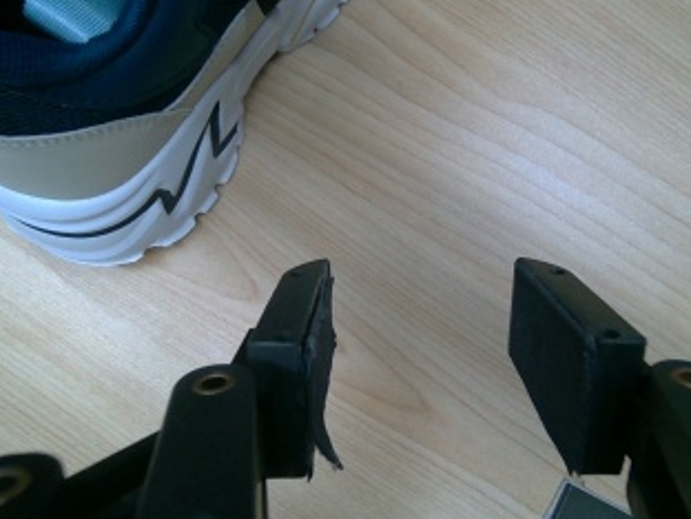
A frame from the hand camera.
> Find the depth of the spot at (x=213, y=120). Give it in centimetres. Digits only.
17.2
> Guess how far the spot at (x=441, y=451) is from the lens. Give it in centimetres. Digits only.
18.3
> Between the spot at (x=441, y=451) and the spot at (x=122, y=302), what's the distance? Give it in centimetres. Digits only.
13.6
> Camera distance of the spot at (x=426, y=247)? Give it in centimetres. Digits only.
19.0
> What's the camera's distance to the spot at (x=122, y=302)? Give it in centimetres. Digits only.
19.3
